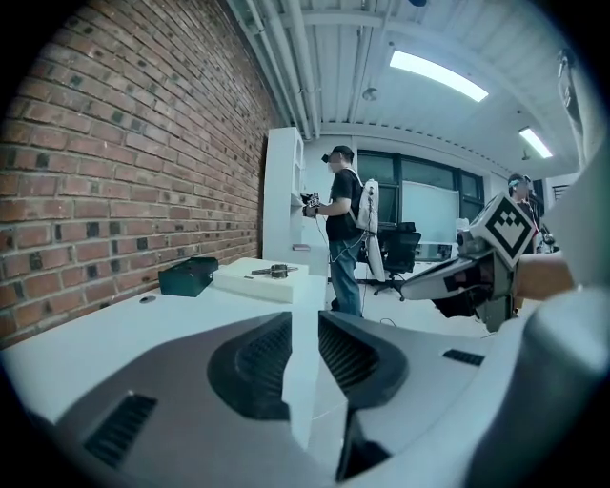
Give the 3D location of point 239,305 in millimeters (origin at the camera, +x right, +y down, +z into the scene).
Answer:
(-197, 186, 386)

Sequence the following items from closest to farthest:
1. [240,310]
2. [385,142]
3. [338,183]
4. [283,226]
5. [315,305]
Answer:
[240,310] → [315,305] → [338,183] → [283,226] → [385,142]

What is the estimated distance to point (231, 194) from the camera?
87.8 cm

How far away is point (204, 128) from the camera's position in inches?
21.07

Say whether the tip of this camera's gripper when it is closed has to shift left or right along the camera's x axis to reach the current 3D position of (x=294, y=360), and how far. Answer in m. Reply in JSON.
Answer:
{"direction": "left", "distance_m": 0.028}

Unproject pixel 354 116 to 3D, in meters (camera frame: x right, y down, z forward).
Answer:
(0.815, -2.144, 1.899)

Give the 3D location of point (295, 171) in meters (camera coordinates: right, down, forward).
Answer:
(-0.098, -0.710, 1.324)

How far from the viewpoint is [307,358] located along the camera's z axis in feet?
0.72

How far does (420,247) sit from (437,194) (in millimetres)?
1203

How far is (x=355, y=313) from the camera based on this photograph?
1.16m

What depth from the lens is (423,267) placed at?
2.54m

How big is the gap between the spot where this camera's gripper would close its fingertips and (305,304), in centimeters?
34.1

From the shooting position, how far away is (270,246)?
4.226ft

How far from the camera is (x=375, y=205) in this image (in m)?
1.18

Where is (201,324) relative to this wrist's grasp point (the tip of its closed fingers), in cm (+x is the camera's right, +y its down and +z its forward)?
(-25.9, 14.3, 16.4)

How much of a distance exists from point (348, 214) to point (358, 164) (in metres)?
2.05

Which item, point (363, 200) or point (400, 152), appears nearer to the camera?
point (363, 200)

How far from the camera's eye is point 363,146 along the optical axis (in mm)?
2388

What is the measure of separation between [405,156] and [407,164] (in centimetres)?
17.2

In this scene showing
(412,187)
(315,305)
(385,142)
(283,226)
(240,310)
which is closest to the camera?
(240,310)

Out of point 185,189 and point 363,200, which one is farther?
point 363,200

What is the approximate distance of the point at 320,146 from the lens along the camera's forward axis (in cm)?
233.3

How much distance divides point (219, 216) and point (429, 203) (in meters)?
3.57

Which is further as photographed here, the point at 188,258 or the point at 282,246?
the point at 282,246

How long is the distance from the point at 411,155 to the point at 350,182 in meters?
2.64

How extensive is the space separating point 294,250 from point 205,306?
986mm

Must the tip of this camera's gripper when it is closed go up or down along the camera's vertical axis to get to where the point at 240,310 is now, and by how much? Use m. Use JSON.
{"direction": "down", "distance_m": 0.135}
